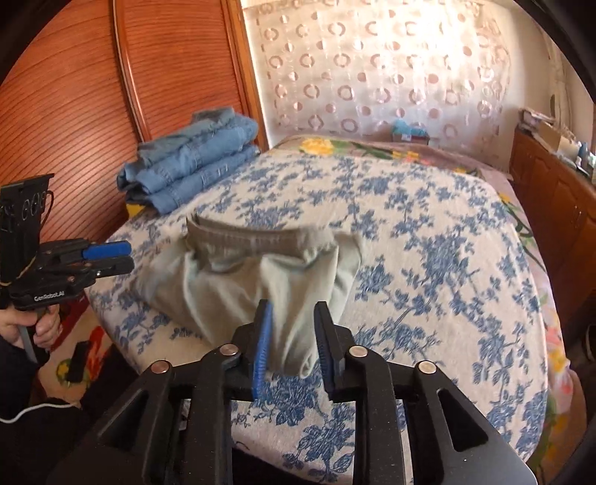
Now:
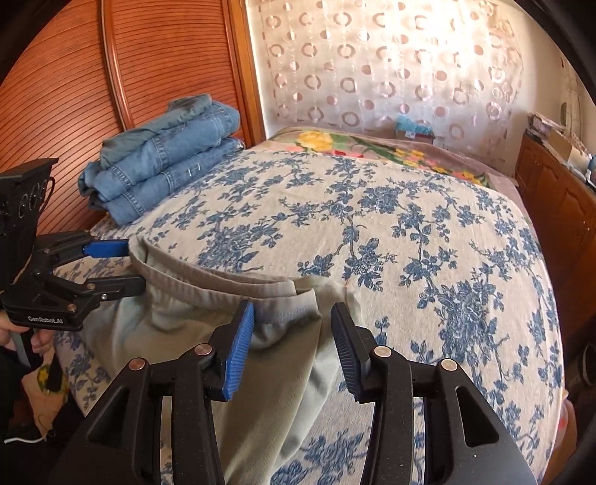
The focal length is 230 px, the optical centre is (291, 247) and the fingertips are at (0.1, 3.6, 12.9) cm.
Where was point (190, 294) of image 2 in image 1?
[240, 242]
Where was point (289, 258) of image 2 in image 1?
[311, 224]
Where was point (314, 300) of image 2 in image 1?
[333, 236]
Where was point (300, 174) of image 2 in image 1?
[311, 171]
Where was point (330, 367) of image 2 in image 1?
[348, 278]
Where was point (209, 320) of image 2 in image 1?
[259, 257]
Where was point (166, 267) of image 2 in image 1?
[218, 229]
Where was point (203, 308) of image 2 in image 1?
[251, 251]
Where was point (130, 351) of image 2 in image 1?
[194, 292]
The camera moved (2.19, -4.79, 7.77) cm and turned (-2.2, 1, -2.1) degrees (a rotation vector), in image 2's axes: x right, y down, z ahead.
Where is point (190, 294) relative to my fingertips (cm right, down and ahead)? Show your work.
In image 1: (240, 242)
Lens distortion: small
With the camera's turn undone = (240, 242) rotated by (2.2, -1, 2.1) degrees = (236, 231)
Disparity in y = 231 - 294 = -63 px
Pixels from centre = 231 - 247 = -16 px
Depth = (focal length * move down - pixels from centre * move ahead) / disparity = (230 * (-4.79) - (-16) * 7.77) / (-63) = (-1101.7 - (-124.32)) / (-63) = -977.38 / (-63) = 15.5 cm
Right of the camera: about -7.5 cm
Down from the camera: about 3.5 cm
From the fingertips = (right, down, depth) - fingertips = (-7.5, 3.5, 15.5) - (0.1, 3.6, 12.9) = (-7.6, -0.1, 2.6) cm
If I closed now, would that point be between the fingertips? no
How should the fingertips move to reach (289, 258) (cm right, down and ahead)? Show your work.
In image 1: (311, 224)
Lens distortion: small
With the camera's turn undone = (311, 224) rotated by (2.2, -1, 2.1) degrees = (308, 216)
Disparity in y = 216 - 258 = -42 px
Pixels from centre = 216 - 247 = -31 px
Depth = (focal length * move down - pixels from centre * move ahead) / disparity = (230 * (-4.79) - (-31) * 7.77) / (-42) = (-1101.7 - (-240.87)) / (-42) = -860.83 / (-42) = 20.5 cm
Right of the camera = (x - centre x) * depth / focal length = (289 - 291) * 20.5 / 230 = -0.2 cm
Down from the camera = (y - centre y) * depth / focal length = (258 - 247) * 20.5 / 230 = 1.0 cm
From the fingertips = (right, down, depth) - fingertips = (-0.2, 1.0, 20.5) - (0.1, 3.6, 12.9) = (-0.3, -2.6, 7.6) cm
If I closed now, would that point be between the fingertips? no
